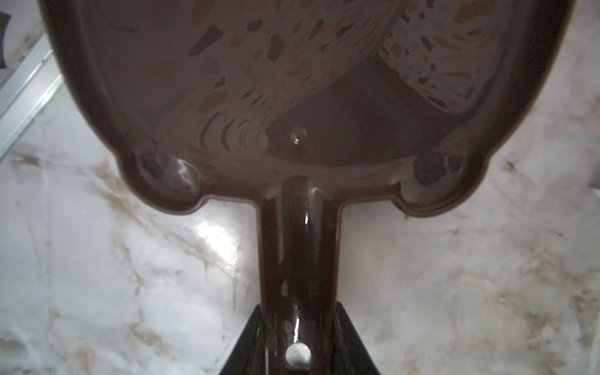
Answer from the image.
How far is pixel (189, 282) from me, looking through this camera?
Answer:
9.3 cm or so.
Depth to pixel (404, 33), please.
Answer:
I'd say 8.0 cm.
What's the depth to pixel (522, 219)?
Answer:
Its depth is about 9.0 cm.
Work out how far pixel (115, 142) is from the camera's viewpoint.
Answer:
8.3 cm.
Tell me the distance from the viewpoint to pixel (503, 317).
Answer:
Depth: 9.8 cm.
Between pixel (503, 317) and pixel (407, 22), how far is it?
Answer:
Close to 12.8 cm.
Between pixel (404, 33) and pixel (115, 142), how far is it?
Answer:
Approximately 12.0 cm.
